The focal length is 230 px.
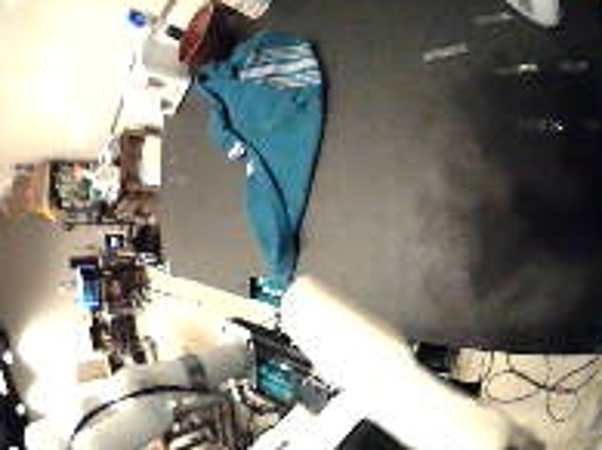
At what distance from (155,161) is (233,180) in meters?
0.969

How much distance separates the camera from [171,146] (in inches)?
27.69

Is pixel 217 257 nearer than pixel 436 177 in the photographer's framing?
No

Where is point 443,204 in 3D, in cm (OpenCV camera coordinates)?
(14.6, -2.1, 22.3)

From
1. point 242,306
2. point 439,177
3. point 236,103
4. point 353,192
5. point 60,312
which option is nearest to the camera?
point 439,177

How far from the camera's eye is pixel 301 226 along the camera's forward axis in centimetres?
34.4

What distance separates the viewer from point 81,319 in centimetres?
350.4

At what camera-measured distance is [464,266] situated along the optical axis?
20.7cm

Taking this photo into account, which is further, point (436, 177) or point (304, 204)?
point (304, 204)

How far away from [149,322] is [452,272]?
14.864ft

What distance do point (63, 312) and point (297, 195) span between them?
20.053 ft

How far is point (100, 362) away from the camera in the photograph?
3373mm

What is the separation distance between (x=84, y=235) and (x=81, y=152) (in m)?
3.663

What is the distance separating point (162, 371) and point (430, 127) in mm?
601

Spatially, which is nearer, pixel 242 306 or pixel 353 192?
pixel 353 192

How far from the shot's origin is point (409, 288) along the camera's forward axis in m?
0.244

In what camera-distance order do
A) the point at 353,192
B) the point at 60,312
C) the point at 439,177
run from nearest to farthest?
the point at 439,177, the point at 353,192, the point at 60,312

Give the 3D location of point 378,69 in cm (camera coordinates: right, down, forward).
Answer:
(10.4, -19.8, 26.2)

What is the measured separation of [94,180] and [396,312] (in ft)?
5.313

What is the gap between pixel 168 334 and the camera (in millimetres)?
2774

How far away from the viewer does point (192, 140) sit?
0.589 m

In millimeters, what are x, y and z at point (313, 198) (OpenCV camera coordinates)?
(18, -37, 331)

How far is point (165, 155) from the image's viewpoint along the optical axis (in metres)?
0.746
